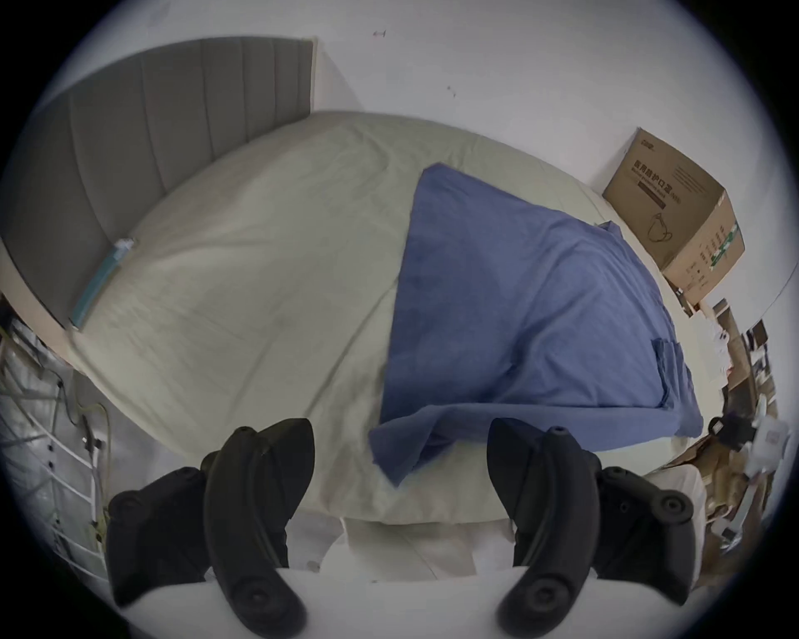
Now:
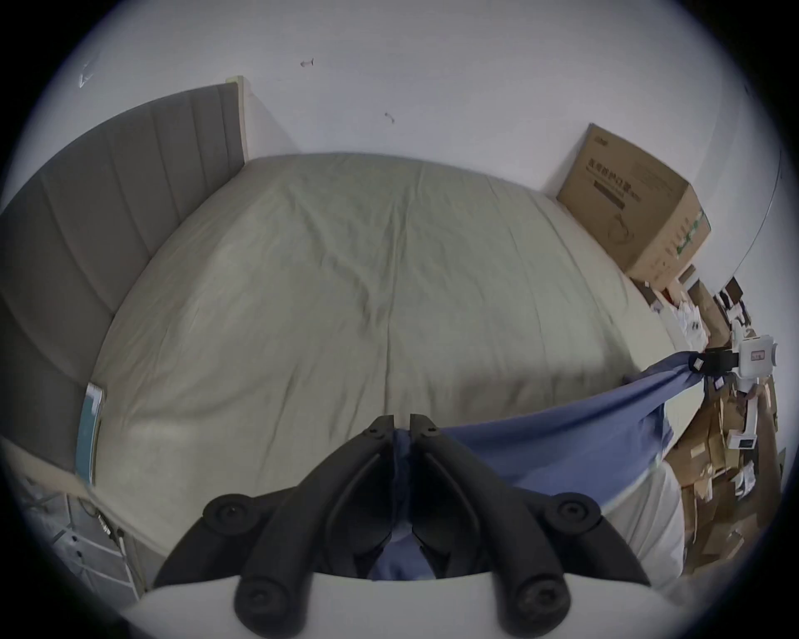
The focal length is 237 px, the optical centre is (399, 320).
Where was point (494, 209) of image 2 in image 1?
[543, 179]
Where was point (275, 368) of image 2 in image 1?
[331, 220]
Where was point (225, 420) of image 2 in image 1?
[263, 252]
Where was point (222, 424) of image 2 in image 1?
[257, 256]
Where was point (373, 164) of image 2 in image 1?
[433, 127]
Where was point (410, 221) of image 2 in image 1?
[467, 164]
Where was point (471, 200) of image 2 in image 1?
[522, 168]
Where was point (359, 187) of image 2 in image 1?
[421, 137]
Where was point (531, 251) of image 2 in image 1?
[576, 215]
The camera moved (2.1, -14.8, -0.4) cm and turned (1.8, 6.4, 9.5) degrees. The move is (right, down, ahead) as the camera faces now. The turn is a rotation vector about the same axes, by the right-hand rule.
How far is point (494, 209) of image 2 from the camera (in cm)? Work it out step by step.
In image 1: (543, 179)
Lens distortion: too large to triangulate
Depth by eye ≈ 62.8 cm
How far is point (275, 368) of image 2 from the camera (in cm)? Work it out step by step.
In image 1: (331, 220)
Lens distortion: too large to triangulate
Depth by eye ≈ 25.2 cm
